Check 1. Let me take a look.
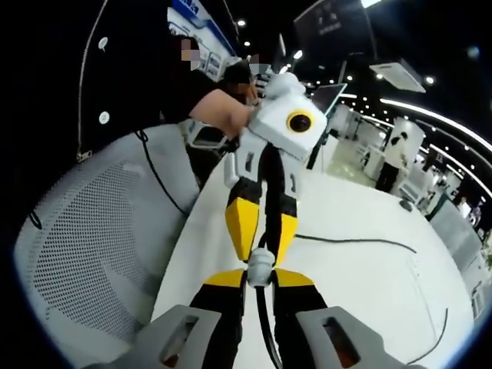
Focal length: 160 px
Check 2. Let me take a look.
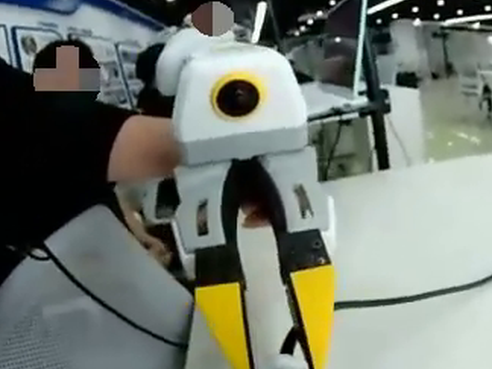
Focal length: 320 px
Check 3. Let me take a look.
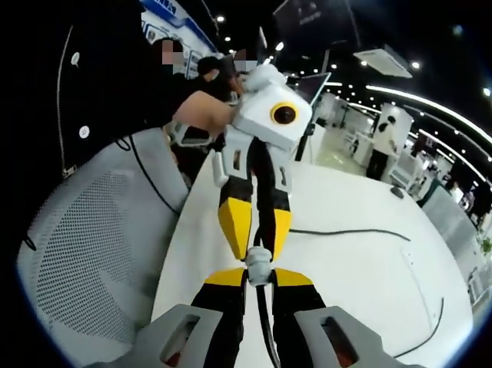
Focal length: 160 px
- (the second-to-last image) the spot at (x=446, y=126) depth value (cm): 353
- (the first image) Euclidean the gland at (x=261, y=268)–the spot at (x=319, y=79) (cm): 553
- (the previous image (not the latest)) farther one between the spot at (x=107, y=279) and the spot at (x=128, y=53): spot at (x=128, y=53)
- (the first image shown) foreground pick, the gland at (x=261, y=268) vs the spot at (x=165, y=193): gland at (x=261, y=268)
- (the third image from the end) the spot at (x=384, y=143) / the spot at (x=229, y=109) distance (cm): 592
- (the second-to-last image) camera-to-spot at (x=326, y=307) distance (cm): 15
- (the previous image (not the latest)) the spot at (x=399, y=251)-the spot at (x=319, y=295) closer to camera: spot at (x=319, y=295)
